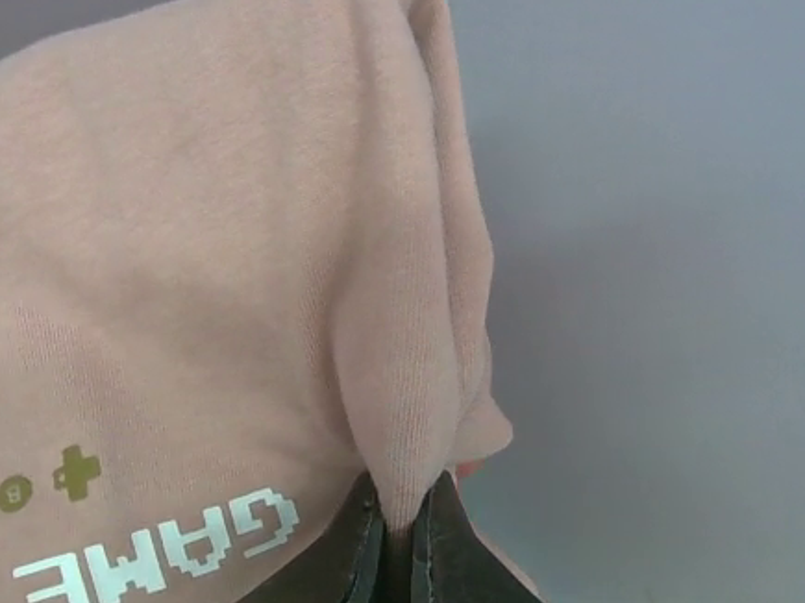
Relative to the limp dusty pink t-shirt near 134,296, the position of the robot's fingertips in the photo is lower.
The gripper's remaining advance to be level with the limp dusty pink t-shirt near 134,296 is 3 centimetres.
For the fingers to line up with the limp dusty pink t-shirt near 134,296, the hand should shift 6 centimetres left.
